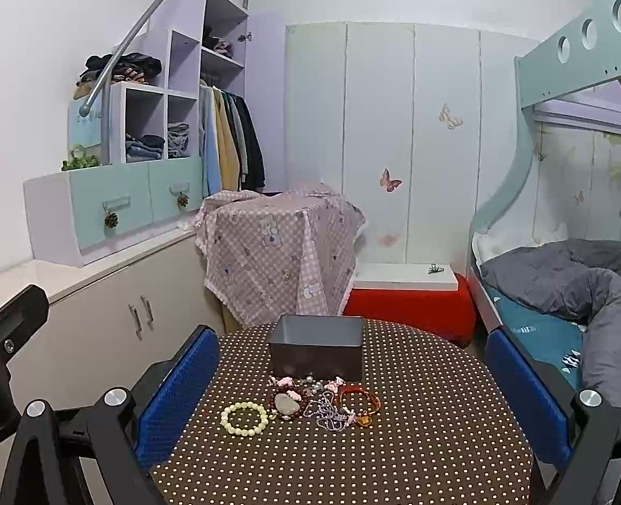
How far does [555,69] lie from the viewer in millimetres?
967

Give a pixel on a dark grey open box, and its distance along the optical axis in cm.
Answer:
(316, 347), 47.7 cm

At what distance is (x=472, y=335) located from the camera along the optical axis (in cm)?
162.9

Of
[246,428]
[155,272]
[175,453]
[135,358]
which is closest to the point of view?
[175,453]

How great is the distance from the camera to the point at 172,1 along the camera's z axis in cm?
124.3

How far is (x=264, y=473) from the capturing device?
322 mm

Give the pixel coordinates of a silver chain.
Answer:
(328, 415)

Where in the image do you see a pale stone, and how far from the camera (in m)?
(286, 403), 0.436 m

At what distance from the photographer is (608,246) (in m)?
1.21

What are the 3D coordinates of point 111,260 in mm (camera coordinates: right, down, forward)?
(-640, 32, 923)

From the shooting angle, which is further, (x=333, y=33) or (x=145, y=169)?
(x=333, y=33)

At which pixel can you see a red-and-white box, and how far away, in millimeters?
(408,296), 1620 millimeters

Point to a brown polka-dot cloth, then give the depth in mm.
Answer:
(342, 488), 297 mm

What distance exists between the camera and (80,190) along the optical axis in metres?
0.82

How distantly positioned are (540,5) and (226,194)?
219.6cm

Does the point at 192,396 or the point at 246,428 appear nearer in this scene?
the point at 192,396

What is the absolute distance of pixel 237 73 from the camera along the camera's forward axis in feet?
5.75

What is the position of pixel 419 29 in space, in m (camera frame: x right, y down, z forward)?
(0.590, -1.285, 1.517)

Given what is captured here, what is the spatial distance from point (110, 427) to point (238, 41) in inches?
83.68

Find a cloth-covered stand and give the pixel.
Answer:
(278, 250)

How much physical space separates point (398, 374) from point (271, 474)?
26.2cm

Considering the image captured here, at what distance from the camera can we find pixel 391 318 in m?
1.67

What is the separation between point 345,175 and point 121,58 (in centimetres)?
135.0
